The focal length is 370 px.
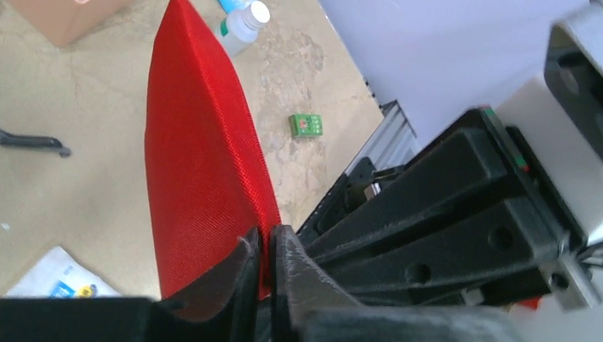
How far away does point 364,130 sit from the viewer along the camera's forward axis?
72.9 cm

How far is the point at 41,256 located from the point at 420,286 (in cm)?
34.1

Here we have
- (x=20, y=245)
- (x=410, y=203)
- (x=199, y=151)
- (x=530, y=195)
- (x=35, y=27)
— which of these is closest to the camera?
(x=530, y=195)

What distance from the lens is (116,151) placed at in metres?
0.394

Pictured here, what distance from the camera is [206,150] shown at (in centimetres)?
17.0

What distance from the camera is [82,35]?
0.396 m

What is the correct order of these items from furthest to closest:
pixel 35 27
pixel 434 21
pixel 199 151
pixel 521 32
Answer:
pixel 434 21, pixel 521 32, pixel 35 27, pixel 199 151

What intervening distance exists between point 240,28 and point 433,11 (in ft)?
1.306

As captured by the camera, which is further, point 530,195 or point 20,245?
point 20,245

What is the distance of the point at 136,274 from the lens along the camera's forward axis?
381 mm

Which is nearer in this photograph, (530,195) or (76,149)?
(530,195)

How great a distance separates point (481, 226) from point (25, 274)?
14.45 inches

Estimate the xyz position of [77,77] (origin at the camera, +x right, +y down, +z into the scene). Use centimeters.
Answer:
(-23.8, -9.9, 38.4)

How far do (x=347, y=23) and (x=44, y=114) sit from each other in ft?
1.965

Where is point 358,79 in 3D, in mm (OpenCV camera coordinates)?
(114, -185, 753)

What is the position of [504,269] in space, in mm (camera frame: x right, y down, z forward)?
(67, 32, 123)

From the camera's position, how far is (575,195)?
0.126 meters

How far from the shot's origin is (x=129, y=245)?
0.383 metres

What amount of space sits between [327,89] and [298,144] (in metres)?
0.145

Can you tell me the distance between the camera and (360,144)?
70.9cm

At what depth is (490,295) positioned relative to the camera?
16.2 centimetres

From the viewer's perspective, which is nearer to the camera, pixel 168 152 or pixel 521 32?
pixel 168 152

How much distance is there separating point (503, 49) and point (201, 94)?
0.651 m
